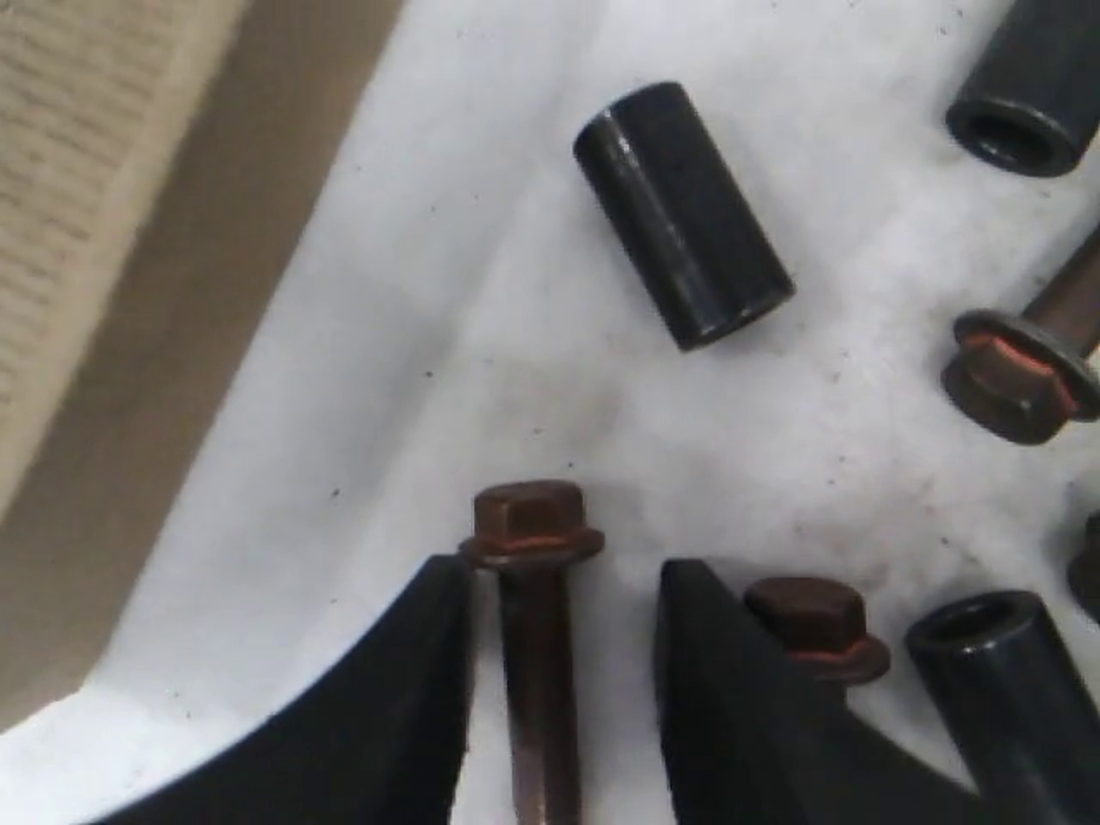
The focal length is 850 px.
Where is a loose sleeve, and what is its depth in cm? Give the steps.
Position in the image: (684, 215)
Opposite edges: (616, 101), (742, 328)
Apparent size = √((742 - 616)² + (328 - 101)²) = 260 px
Real size ≈ 3.5 cm
Distance = focal length × real size / apparent size = 850 × 3.5 / 260 = 11.4 cm
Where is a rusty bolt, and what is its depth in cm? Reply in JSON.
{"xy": [538, 662], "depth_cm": 11.3}
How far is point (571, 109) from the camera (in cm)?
13.1
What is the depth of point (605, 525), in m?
0.127
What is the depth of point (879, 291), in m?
0.124
